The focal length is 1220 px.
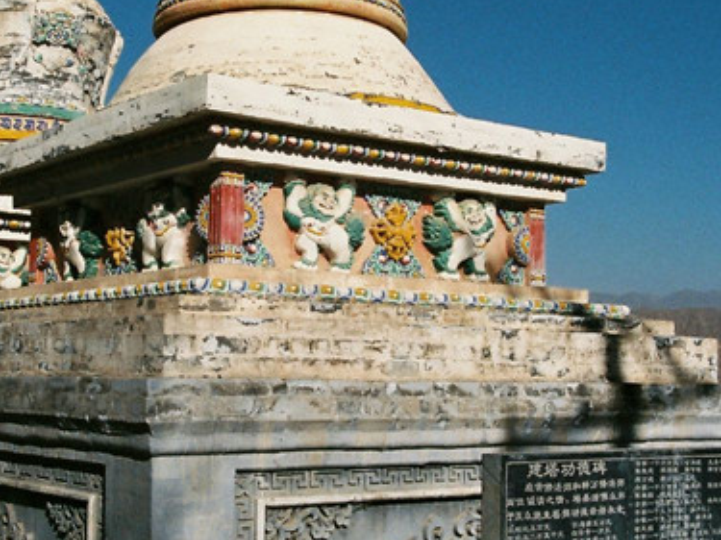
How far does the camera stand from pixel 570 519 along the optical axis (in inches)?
202

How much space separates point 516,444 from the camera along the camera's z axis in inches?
265

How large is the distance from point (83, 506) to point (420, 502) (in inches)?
68.4

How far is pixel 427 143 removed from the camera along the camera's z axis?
747 centimetres

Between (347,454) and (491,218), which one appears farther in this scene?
(491,218)

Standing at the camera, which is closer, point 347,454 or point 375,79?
point 347,454

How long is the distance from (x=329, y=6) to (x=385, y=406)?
3449 mm

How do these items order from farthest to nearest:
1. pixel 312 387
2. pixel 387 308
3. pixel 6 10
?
pixel 6 10 > pixel 387 308 > pixel 312 387

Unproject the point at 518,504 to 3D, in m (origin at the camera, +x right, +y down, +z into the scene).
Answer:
(0.63, 0.94, 4.94)

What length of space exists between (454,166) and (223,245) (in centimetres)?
175

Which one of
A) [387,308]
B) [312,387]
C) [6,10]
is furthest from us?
[6,10]

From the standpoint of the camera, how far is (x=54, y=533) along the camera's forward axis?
6240 millimetres

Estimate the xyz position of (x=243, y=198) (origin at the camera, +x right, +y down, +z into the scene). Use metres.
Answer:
(-0.67, -0.41, 6.93)

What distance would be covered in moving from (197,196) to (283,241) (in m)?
0.57

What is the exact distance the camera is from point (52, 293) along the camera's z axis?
790 centimetres

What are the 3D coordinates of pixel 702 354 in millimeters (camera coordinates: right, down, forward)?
(2256, 560, 8281)

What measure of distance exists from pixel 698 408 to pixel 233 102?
3.37 meters

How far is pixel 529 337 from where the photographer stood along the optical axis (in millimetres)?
7309

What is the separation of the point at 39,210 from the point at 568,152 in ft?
12.1

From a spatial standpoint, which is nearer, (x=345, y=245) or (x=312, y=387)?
(x=312, y=387)

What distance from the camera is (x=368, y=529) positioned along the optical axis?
6.19m

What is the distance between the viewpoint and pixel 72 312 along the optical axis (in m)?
7.16

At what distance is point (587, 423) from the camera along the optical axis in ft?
22.8
